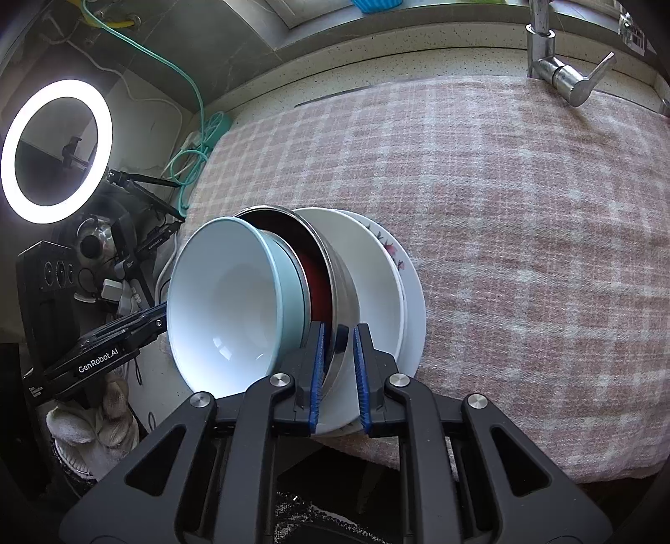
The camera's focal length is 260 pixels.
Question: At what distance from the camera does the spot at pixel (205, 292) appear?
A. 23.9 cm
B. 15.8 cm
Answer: B. 15.8 cm

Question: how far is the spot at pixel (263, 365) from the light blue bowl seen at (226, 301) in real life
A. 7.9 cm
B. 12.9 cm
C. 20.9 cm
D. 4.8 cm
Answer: D. 4.8 cm

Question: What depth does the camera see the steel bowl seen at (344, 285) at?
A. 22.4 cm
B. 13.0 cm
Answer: B. 13.0 cm

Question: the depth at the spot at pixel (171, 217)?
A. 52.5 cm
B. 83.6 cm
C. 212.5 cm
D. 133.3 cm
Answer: A. 52.5 cm

